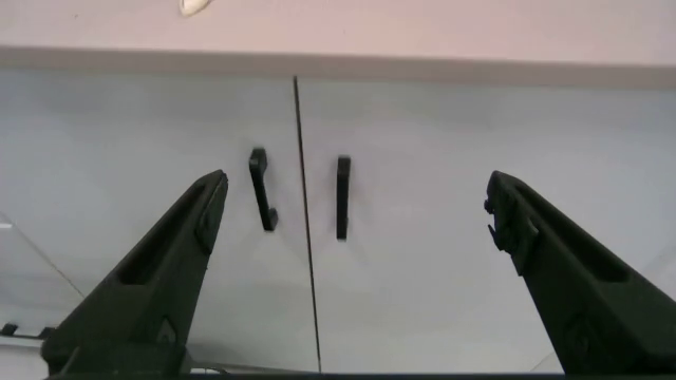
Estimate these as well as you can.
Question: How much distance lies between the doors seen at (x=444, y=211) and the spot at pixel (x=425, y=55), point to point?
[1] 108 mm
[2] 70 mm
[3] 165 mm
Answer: [3] 165 mm

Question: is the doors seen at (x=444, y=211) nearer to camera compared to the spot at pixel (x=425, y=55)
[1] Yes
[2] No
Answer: [2] No

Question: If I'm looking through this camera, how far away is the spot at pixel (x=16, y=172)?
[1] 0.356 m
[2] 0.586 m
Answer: [1] 0.356 m

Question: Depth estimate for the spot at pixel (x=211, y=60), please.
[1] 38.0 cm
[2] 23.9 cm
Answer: [2] 23.9 cm

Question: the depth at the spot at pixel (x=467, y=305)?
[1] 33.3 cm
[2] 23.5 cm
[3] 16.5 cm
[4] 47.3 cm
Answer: [4] 47.3 cm

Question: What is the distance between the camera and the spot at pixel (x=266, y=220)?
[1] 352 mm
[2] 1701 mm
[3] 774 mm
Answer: [1] 352 mm

